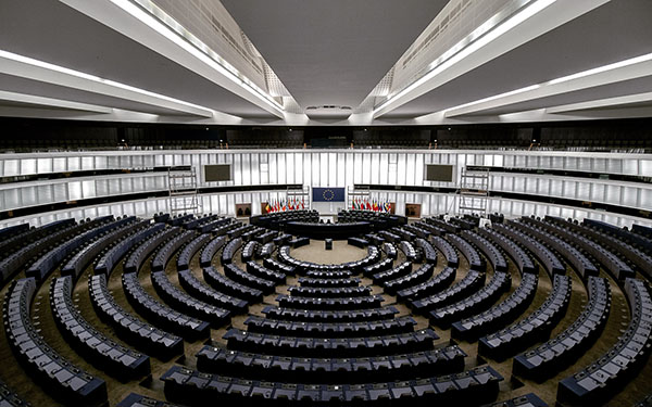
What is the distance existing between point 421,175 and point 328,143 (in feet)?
34.7

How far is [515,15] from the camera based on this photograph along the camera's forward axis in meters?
8.55

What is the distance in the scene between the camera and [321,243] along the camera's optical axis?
25797 millimetres

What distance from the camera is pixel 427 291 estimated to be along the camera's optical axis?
15.1 m

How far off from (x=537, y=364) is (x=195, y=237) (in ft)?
70.6

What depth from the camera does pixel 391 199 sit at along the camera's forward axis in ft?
117

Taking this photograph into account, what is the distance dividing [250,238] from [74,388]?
17.0 metres

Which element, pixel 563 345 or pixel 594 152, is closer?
pixel 563 345

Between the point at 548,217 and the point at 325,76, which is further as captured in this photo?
the point at 548,217

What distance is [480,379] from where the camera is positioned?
8250 millimetres

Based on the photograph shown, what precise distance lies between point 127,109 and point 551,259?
1190 inches

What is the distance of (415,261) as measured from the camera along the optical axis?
20.1 m

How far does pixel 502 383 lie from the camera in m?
9.15

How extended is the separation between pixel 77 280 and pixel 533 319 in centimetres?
2012

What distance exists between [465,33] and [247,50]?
36.0ft

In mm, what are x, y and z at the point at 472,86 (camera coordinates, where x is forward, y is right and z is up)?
(14641, 6776, 5441)

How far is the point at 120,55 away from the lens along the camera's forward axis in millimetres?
10070

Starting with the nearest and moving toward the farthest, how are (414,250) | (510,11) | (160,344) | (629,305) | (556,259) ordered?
(510,11) < (160,344) < (629,305) < (556,259) < (414,250)

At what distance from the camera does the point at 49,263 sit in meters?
16.2

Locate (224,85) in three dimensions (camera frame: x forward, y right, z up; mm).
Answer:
(15047, -4841, 5643)

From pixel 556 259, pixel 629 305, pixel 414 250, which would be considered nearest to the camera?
pixel 629 305

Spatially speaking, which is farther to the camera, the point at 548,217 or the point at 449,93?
the point at 548,217

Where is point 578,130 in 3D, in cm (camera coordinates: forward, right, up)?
(2753, 2203, 635)
